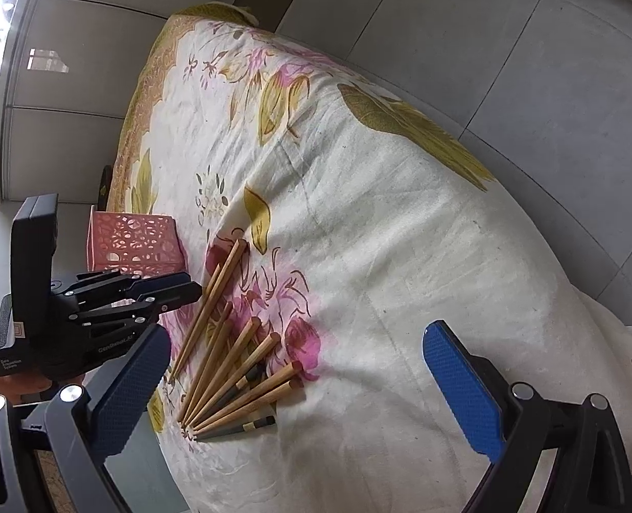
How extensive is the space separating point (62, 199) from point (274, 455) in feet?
4.298

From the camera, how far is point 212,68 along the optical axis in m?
0.279

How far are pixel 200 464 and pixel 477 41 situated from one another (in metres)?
0.729

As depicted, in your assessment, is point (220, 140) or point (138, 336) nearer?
point (138, 336)

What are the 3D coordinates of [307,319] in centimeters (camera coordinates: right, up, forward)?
(-0.5, -3.7, 18.5)

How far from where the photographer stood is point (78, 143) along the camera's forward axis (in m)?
0.868

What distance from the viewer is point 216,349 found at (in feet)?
0.855

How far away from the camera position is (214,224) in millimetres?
266

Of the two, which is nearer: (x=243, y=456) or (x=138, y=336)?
(x=138, y=336)

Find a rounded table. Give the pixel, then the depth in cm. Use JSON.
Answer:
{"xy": [405, 234], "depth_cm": 13.6}

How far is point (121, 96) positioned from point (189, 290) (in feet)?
3.402

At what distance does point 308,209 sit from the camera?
0.589 ft

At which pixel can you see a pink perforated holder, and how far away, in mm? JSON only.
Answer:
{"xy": [135, 244], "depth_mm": 288}

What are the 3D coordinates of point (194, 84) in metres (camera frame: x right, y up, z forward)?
(-0.139, 0.200, 0.308)

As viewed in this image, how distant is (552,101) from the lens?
0.300 m

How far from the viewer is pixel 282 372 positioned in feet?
0.638

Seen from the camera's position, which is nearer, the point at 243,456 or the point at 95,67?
the point at 243,456

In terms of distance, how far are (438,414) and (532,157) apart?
378 mm

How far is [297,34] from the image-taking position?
0.639 meters
